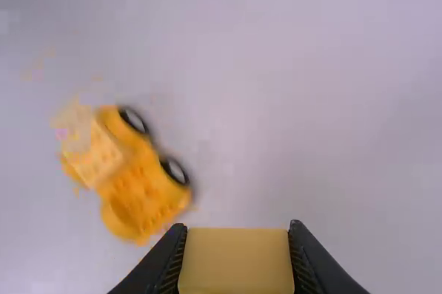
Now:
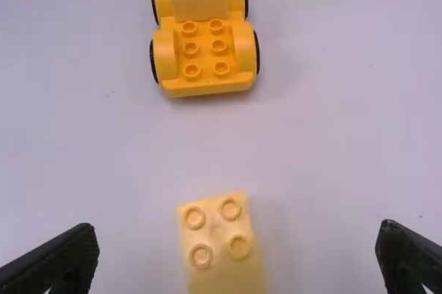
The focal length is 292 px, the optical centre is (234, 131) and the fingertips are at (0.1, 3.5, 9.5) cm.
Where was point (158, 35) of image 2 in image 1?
[103, 217]
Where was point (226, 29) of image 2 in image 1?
[142, 172]
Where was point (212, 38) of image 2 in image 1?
[140, 184]
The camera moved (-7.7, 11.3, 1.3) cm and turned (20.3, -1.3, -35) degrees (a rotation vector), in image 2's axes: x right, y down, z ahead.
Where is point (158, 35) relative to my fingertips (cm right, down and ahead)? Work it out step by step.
Same point in image 1: (103, 217)
Lens distortion: small
Corrected for the turn = (103, 217) rotated by (-20.3, 1.3, 35) degrees = (34, 230)
Disparity in y = 230 - 35 = 195 px
Pixels from centre = 230 - 131 = 99 px
Depth = (focal length × move down - pixels from centre × move ahead) / disparity = (292 × 11.3 - 99 × 1.3) / 195 = (3299.6 - 128.7) / 195 = 3170.9 / 195 = 16.3 cm
Right of the camera = (x - centre x) × depth / focal length = (158 - 234) × 16.3 / 292 = -4.2 cm
Down from the camera = (y - centre y) × depth / focal length = (35 - 131) × 16.3 / 292 = -5.4 cm
Offset = (right, down, depth) - fingertips = (-4.2, -5.4, 16.3) - (0.1, 3.5, 9.5) = (-4.3, -8.9, 6.8) cm
Between the fingers? no
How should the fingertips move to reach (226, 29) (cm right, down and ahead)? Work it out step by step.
Same point in image 1: (142, 172)
Lens distortion: small
Corrected for the turn = (142, 172) rotated by (-20.3, 1.3, 35) degrees = (102, 213)
Disparity in y = 213 - 29 = 184 px
Pixels from centre = 213 - 131 = 82 px
Depth = (focal length × move down - pixels from centre × move ahead) / disparity = (292 × 11.3 - 82 × 1.3) / 184 = (3299.6 - 106.6) / 184 = 3193 / 184 = 17.4 cm
Right of the camera = (x - centre x) × depth / focal length = (226 - 234) × 17.4 / 292 = -0.5 cm
Down from the camera = (y - centre y) × depth / focal length = (29 - 131) × 17.4 / 292 = -6.1 cm
Offset = (right, down, depth) - fingertips = (-0.5, -6.1, 17.4) - (0.1, 3.5, 9.5) = (-0.6, -9.6, 7.9) cm
Between the fingers? no
